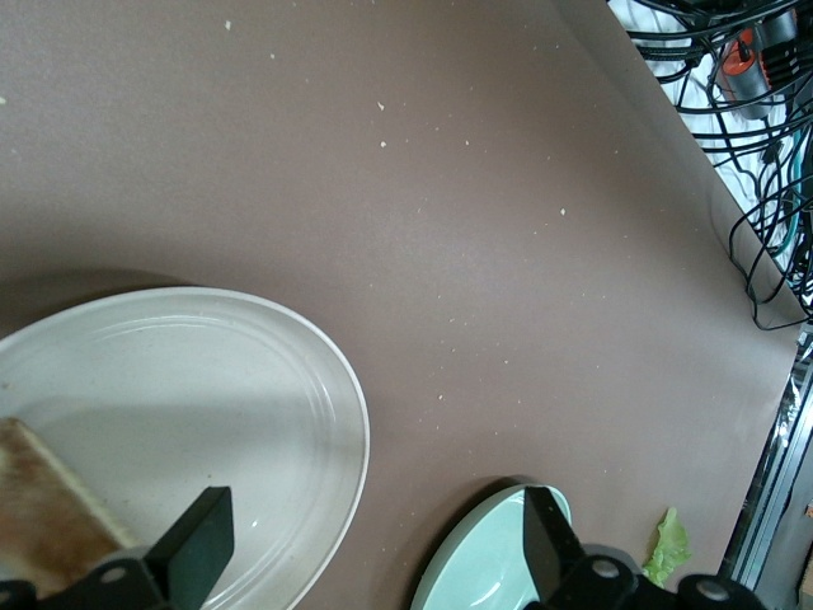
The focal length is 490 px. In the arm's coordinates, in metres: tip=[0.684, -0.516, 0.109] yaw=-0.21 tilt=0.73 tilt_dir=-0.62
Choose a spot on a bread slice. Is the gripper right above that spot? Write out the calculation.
Bread slice: pixel (57, 533)
Going straight down, the gripper lands at: (247, 378)
Error right in the image ~ -0.087 m
Error up in the image ~ -0.011 m
Image right, in the arm's axes = (cos(yaw), sin(yaw)) = (cos(-0.21), sin(-0.21)) = (0.978, -0.208)
Image up, in the arm's axes = (-sin(yaw), cos(yaw)) = (0.208, 0.978)
Move = error right * image right + error up * image up = -0.087 * (0.978, -0.208) + (-0.011) * (0.208, 0.978) = (-0.087, 0.007) m
Target = tip + move = (0.684, -0.516) + (-0.087, 0.007) = (0.597, -0.509) m
Length of the move = sqrt((-0.087)**2 + 0.007**2) = 0.087 m
Lined up (within 0.02 m)? 0.087 >= 0.02, so no
